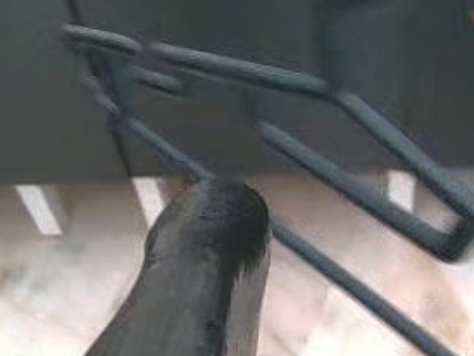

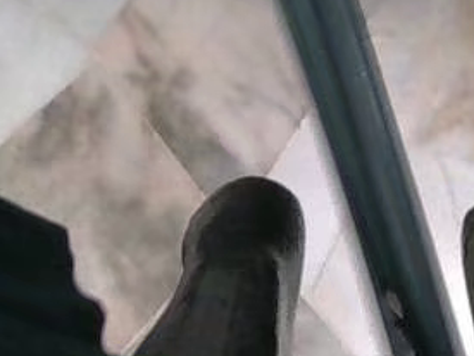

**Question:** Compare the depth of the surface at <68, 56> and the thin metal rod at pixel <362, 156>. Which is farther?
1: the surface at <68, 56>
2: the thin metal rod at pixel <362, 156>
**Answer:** 1

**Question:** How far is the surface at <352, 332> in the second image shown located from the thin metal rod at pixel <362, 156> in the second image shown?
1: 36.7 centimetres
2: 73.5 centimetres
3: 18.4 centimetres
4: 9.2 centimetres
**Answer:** 2

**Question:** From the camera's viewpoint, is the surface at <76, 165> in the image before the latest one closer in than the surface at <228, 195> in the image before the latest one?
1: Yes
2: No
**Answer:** 2

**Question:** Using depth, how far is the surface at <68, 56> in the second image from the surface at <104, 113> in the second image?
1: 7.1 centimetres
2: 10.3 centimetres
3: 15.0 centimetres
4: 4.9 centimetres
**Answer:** 2

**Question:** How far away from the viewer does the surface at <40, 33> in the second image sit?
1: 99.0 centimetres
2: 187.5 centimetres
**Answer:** 1

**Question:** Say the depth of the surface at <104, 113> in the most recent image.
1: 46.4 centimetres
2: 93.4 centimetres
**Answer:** 2

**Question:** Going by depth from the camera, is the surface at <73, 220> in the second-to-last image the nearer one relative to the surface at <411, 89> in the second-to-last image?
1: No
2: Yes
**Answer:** 1

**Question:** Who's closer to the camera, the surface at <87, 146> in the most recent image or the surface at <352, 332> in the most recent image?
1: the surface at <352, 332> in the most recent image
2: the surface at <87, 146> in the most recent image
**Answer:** 1

